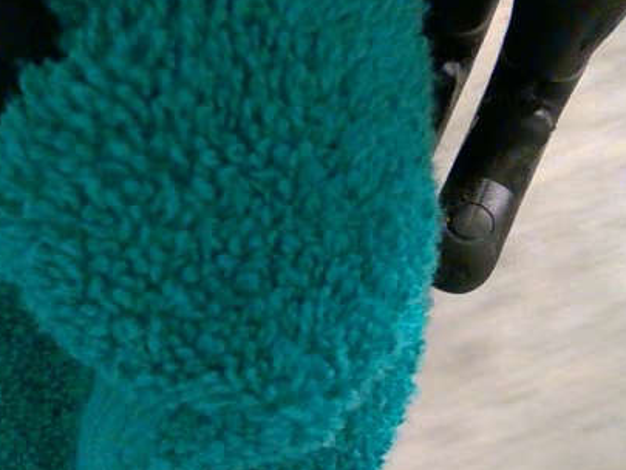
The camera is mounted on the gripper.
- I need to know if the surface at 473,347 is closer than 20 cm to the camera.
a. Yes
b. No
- b. No
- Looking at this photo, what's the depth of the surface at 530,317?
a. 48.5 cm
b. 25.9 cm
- a. 48.5 cm
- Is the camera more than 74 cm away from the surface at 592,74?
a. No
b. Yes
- a. No
